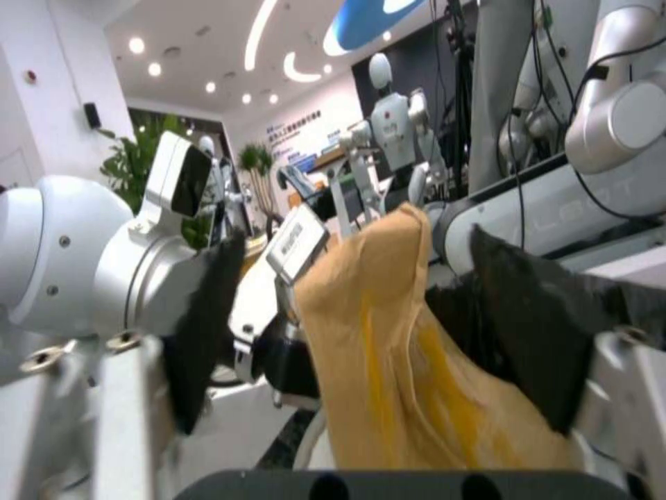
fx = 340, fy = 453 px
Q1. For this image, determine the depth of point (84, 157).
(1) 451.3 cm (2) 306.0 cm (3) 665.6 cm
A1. (2)

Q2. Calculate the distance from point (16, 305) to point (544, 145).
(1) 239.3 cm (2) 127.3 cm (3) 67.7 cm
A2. (2)

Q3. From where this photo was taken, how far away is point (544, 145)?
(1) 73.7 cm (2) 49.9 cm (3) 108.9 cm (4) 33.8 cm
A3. (3)

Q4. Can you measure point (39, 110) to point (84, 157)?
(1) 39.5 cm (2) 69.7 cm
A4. (1)

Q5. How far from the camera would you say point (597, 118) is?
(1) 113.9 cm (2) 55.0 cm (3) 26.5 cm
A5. (2)

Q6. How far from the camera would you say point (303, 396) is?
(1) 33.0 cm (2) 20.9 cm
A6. (2)

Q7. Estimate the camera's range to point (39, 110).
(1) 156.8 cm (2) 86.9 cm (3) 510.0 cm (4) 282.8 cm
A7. (4)

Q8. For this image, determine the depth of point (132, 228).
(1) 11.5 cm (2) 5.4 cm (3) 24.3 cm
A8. (3)

